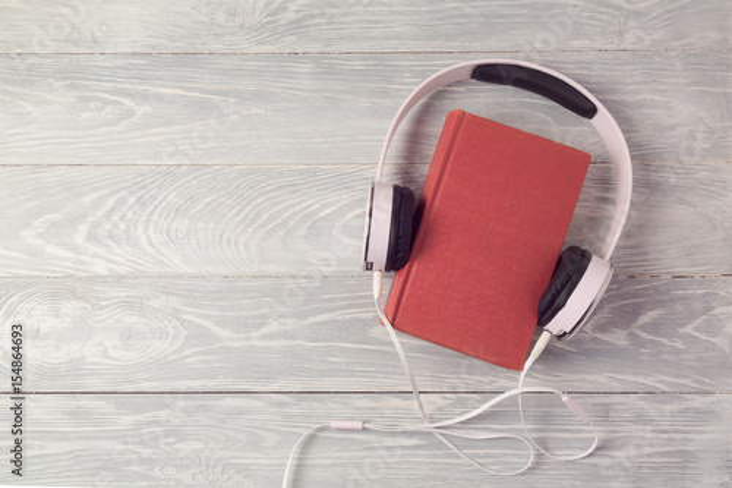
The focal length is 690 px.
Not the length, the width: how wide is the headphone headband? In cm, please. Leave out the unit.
18.0
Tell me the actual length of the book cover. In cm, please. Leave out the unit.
18.8
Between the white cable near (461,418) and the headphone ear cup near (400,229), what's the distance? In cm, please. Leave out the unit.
18.2
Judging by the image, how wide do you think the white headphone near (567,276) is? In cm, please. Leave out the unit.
19.9
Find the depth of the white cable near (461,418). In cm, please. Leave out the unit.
60.1
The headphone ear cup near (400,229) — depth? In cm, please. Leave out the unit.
54.3
